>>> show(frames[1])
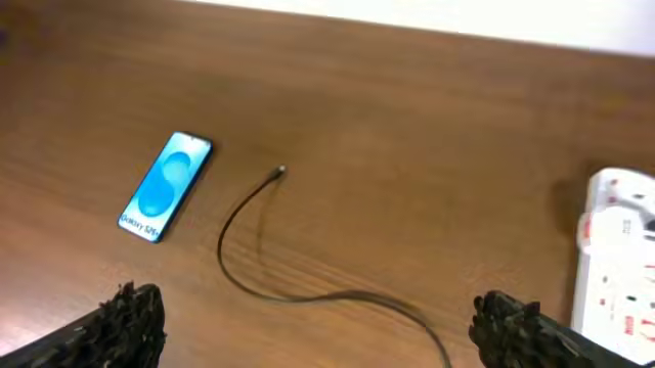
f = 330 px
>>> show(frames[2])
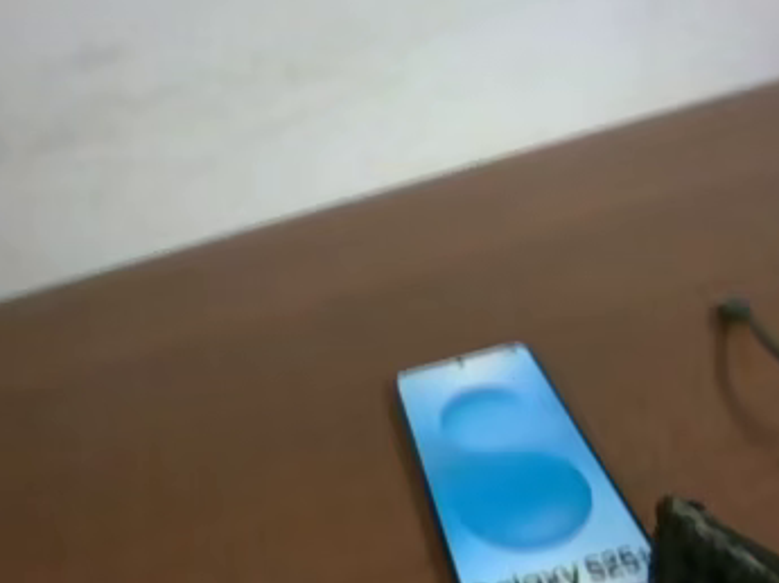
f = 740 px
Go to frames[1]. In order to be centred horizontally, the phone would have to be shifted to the right.
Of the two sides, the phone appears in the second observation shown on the right.
